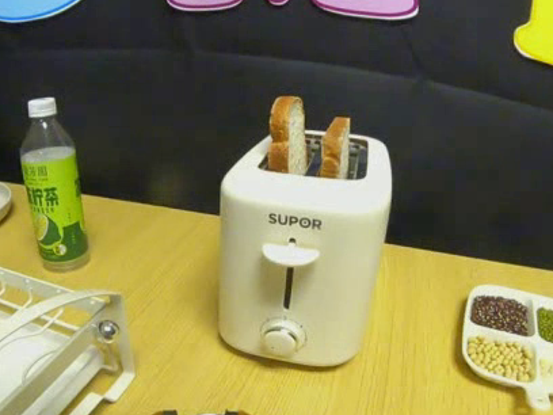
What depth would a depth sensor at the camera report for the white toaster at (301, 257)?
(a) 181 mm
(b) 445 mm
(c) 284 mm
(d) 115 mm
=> (c)
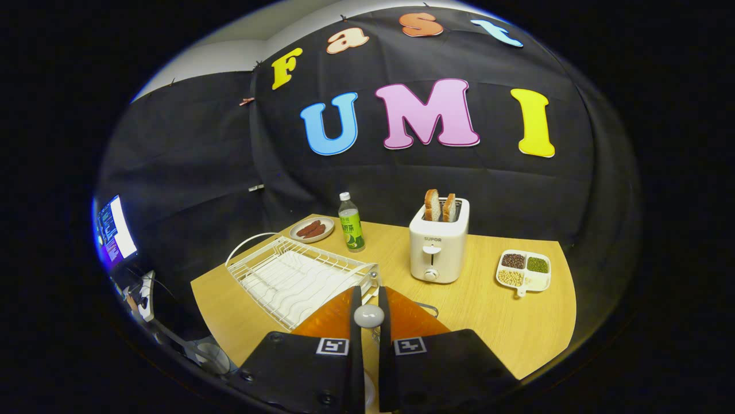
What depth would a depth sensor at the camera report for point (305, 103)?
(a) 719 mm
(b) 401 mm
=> (a)
